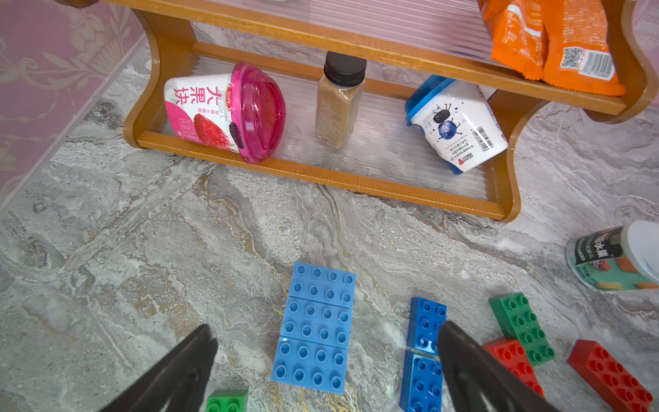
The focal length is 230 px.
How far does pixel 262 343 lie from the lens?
9.32 inches

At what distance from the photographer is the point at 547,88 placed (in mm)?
188

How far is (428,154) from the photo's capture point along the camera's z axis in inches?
13.45

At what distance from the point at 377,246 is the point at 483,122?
182 mm

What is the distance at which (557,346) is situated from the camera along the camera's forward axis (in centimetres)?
26.5

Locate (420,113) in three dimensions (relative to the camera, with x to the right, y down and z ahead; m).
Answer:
(0.120, -0.108, 0.298)

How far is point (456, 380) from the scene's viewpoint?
83mm

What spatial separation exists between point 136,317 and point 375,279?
0.837 ft

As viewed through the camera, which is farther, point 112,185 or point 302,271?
point 112,185

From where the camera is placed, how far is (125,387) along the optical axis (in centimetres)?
21.3

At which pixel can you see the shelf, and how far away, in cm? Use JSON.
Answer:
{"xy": [320, 174], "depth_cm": 29.1}

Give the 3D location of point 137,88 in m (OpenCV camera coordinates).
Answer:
(-0.283, -0.159, 0.343)

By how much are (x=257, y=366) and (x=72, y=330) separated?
182mm

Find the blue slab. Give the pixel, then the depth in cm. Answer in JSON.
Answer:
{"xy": [317, 328], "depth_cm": 21.3}

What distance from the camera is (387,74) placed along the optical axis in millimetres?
409

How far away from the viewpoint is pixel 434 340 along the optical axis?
0.236 m

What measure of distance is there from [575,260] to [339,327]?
1.047 ft

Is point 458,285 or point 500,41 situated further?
point 458,285

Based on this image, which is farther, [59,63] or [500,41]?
[59,63]
